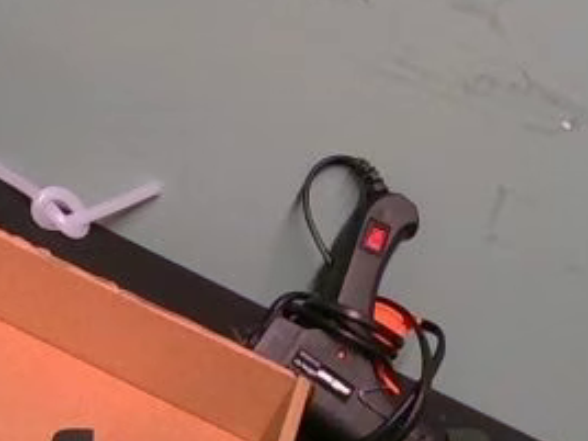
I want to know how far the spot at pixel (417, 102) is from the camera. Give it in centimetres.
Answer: 38.3cm
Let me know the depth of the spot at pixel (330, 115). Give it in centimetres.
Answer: 39.6cm
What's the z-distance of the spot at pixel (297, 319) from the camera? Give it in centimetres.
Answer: 36.7cm
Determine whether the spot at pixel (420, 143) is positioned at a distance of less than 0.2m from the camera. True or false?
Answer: false
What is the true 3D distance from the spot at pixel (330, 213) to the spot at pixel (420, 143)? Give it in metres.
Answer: 0.056m
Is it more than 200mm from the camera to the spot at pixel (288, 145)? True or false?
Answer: true
